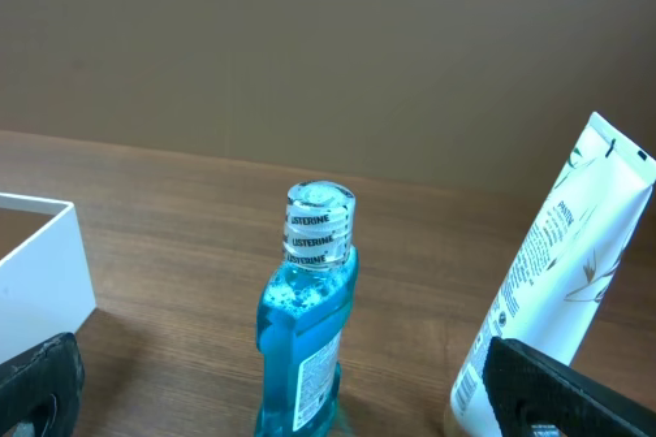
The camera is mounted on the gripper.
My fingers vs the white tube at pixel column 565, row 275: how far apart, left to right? 4.7 inches to the right
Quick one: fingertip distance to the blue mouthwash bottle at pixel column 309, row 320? Approx. 3.7 inches
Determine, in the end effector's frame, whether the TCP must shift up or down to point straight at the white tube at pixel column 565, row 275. Down
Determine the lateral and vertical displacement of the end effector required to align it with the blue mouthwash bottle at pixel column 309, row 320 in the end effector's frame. 0.2 inches to the right; 2.2 inches down
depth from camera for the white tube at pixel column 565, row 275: Approx. 7.2 inches
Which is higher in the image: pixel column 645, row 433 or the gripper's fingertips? The gripper's fingertips
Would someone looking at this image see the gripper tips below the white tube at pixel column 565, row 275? Yes
